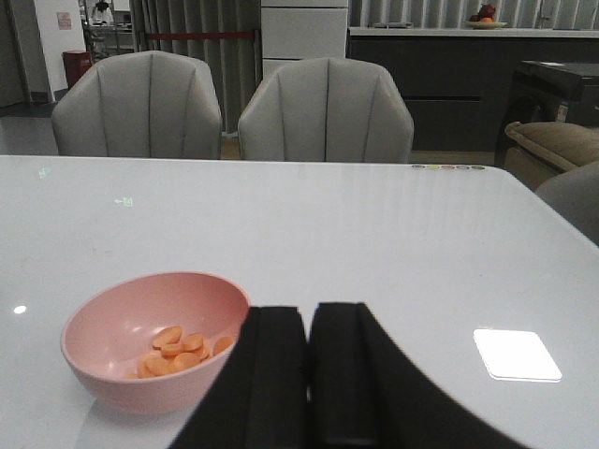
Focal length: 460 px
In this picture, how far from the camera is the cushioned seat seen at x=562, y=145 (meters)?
Estimated at 1.287 meters.
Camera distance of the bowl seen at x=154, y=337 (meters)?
It's roughly 0.398 meters from the lens.
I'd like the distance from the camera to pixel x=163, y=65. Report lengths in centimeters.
Depth: 128.8 centimeters.
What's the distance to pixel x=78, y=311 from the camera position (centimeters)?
It's about 35.6 centimeters away.
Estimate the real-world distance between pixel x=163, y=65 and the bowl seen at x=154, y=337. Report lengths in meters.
~1.066 meters
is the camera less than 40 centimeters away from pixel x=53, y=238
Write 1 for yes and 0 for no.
0
